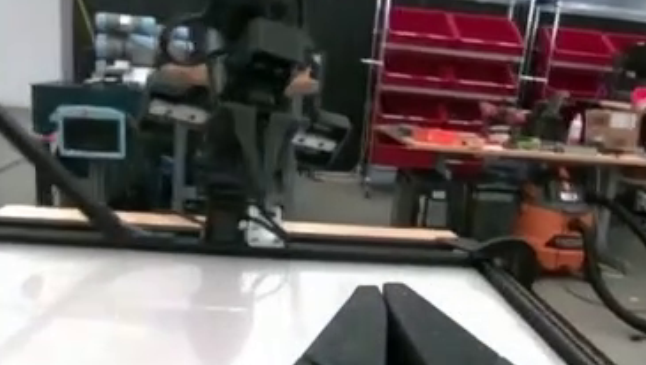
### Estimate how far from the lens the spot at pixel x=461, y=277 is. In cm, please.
It's about 79.0cm away.

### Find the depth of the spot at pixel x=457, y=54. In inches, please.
Roughly 173.2in.

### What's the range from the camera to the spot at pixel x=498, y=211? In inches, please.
Estimated at 124.0in.

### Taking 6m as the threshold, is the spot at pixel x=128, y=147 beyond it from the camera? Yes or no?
no

